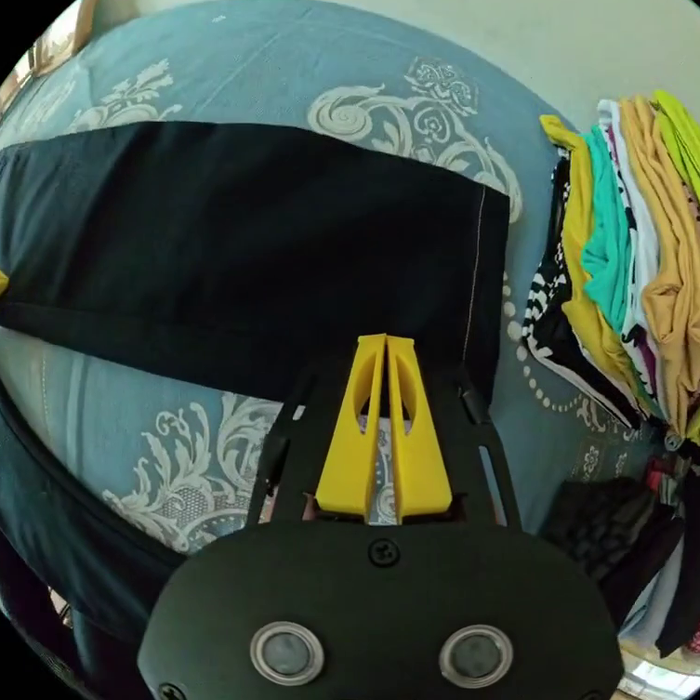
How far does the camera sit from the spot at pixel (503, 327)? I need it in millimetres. 264 millimetres
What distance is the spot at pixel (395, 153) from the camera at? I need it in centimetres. 25.2 centimetres
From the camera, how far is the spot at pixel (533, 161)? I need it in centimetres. 28.7 centimetres
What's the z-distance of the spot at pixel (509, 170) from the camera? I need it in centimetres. 27.7 centimetres
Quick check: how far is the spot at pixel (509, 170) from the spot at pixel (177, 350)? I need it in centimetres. 46.7 centimetres
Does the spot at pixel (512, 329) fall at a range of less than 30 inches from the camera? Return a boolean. true
